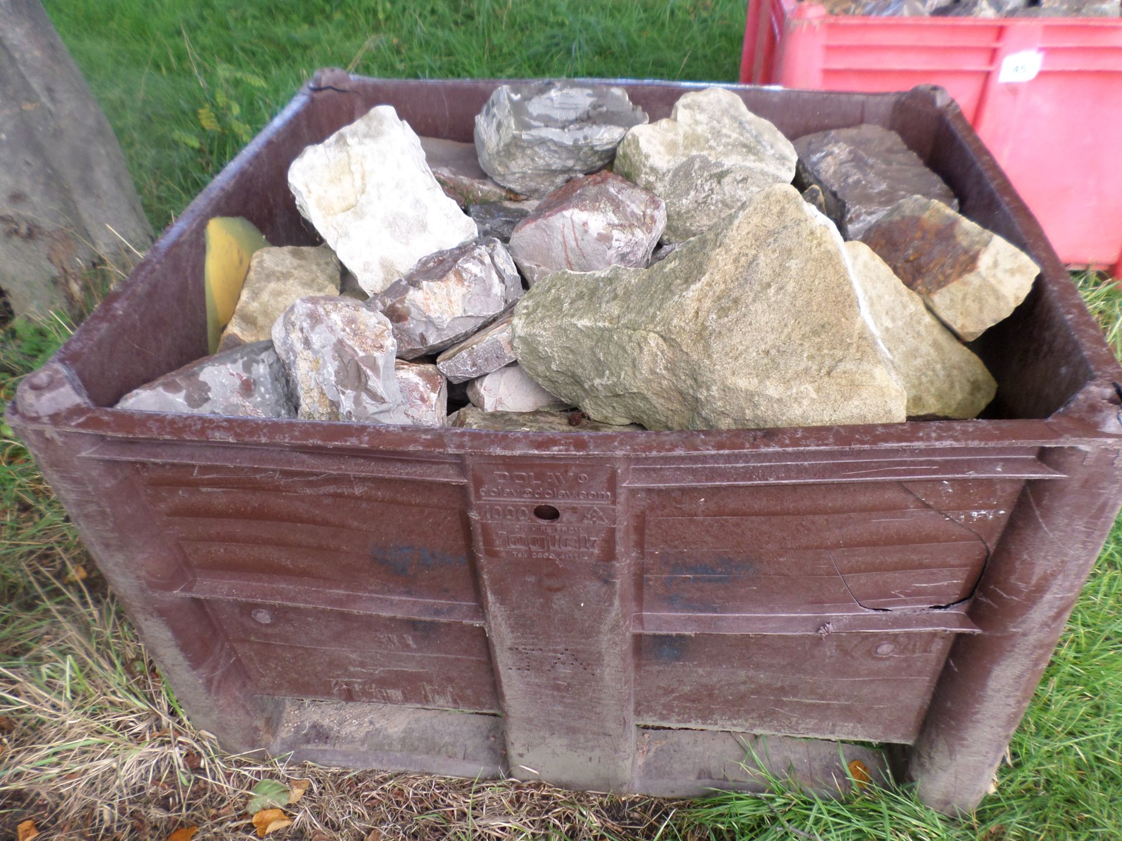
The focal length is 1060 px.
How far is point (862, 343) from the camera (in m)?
1.059
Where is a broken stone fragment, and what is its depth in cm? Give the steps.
Location: (715, 330)
Opposite edges: (516, 340), (869, 326)
Apparent size = √((869 - 516)² + (340 - 326)²) = 353 px
Physical size ≈ 36.9 cm
Depth = focal length · physical size / apparent size = 1060 · 36.9 / 353 = 110.8 cm
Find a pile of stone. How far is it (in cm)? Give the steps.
Location: (609, 277)
Opposite edges: (125, 398), (1034, 264)
Apparent size = √((1034 - 125)² + (398 - 264)²) = 919 px
Physical size ≈ 111.8 cm
Depth = focal length · physical size / apparent size = 1060 · 111.8 / 919 = 129.0 cm
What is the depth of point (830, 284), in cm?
108.3
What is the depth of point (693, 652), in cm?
114.9
